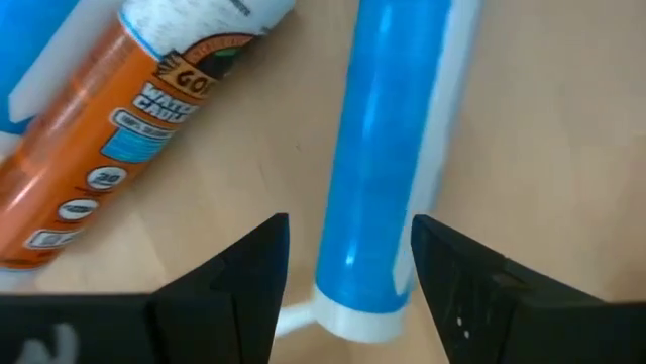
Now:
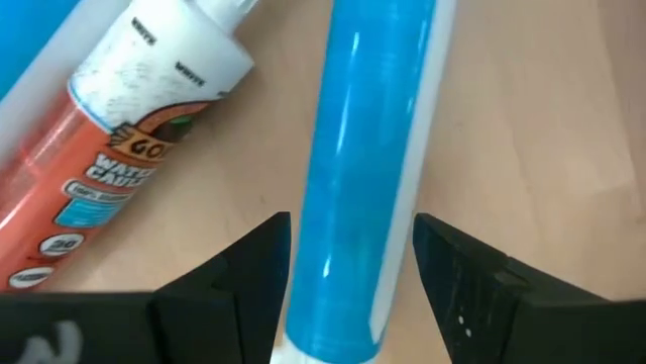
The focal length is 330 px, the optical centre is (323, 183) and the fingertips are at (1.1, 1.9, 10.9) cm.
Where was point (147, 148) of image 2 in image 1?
[192, 80]
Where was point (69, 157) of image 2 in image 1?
[118, 84]
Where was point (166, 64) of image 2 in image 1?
out of view
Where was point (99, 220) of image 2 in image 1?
[142, 156]
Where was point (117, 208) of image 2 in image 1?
[159, 146]
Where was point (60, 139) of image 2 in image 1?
[110, 65]
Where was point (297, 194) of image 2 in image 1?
[329, 144]
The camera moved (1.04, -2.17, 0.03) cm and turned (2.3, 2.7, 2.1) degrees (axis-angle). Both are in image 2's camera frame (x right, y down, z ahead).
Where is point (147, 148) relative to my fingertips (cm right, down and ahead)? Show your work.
In image 1: (192, 80)
Lens distortion: small
With the camera's turn undone = (192, 80) rotated by (-2.3, -2.7, -2.1) degrees = (172, 98)
Shift in y = 98 - 148 = -50 px
Pixels from centre = 98 - 183 = -85 px
Depth = (focal length * move down - pixels from centre * move ahead) / shift = (330 * (-2.17) - (-85) * 0.03) / (-50) = (-716.1 - (-2.55)) / (-50) = -713.55 / (-50) = 14.3 cm
Right of the camera = (x - centre x) * depth / focal length = (147 - 323) * 14.3 / 330 = -7.6 cm
Down from the camera = (y - centre y) * depth / focal length = (148 - 183) * 14.3 / 330 = -1.5 cm
Offset = (right, down, depth) - fingertips = (-7.6, -1.5, 14.3) - (1.1, 1.9, 10.9) = (-8.7, -3.4, 3.4) cm
Is that point where the fingertips would close? no
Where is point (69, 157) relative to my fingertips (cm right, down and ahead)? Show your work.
In image 1: (118, 84)
Lens distortion: small
With the camera's turn undone = (118, 84) rotated by (-2.3, -2.7, -2.1) degrees = (95, 103)
Shift in y = 103 - 157 = -54 px
Pixels from centre = 103 - 183 = -80 px
Depth = (focal length * move down - pixels from centre * move ahead) / shift = (330 * (-2.17) - (-80) * 0.03) / (-54) = (-716.1 - (-2.4)) / (-54) = -713.7 / (-54) = 13.2 cm
Right of the camera ≈ -10.3 cm
Down from the camera ≈ -1.1 cm
Offset = (right, down, depth) - fingertips = (-10.3, -1.1, 13.2) - (1.1, 1.9, 10.9) = (-11.4, -3.0, 2.3) cm
Is that point where the fingertips would close? no
